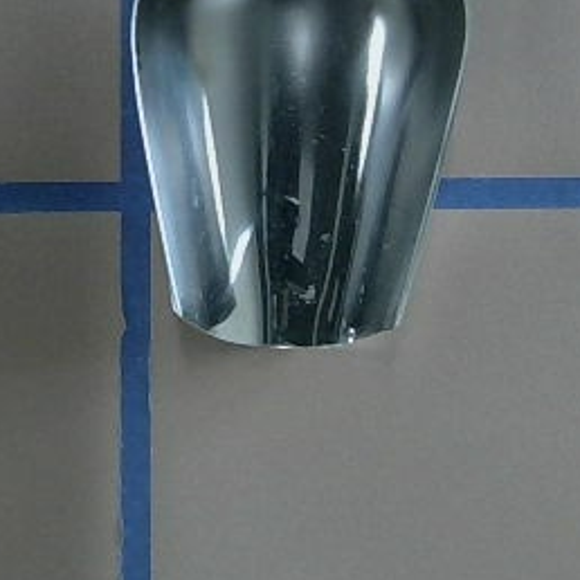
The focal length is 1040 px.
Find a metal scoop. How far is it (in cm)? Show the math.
Location: (295, 104)
Edge pixels: (136, 2), (464, 2)
Apparent size = 464 - 136 = 328 px
True size ≈ 9.5 cm
Distance = focal length * true size / apparent size = 1040 * 9.5 / 328 = 30.1 cm
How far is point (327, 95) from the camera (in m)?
0.308
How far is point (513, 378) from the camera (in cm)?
33.6
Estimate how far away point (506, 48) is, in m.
0.338
